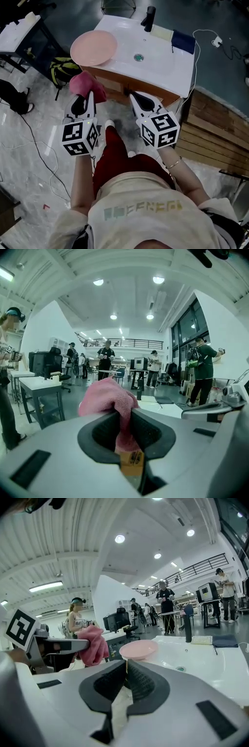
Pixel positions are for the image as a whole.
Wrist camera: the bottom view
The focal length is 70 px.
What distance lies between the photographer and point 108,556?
3052 millimetres

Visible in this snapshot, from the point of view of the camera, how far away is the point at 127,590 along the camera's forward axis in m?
4.20

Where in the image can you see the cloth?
[93, 644]

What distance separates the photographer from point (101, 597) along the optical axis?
3.12m

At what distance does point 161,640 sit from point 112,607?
10.146 feet

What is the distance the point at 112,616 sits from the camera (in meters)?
2.48

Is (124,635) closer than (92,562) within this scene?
Yes

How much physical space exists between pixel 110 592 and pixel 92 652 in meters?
3.66

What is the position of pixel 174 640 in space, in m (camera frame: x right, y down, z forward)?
(0.376, 0.136, 0.477)

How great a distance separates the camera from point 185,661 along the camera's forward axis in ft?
0.93

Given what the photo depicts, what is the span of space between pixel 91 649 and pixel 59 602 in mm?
5111

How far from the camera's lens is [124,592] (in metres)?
4.02

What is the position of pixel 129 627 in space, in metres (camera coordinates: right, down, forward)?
(0.143, 0.159, 2.270)

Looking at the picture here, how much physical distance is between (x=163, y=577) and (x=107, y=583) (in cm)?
454.1

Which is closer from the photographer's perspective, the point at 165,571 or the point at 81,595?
the point at 81,595

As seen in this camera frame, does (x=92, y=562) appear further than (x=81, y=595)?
No

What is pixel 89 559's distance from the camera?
165.3 centimetres

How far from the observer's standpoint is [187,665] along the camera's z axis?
0.26 meters
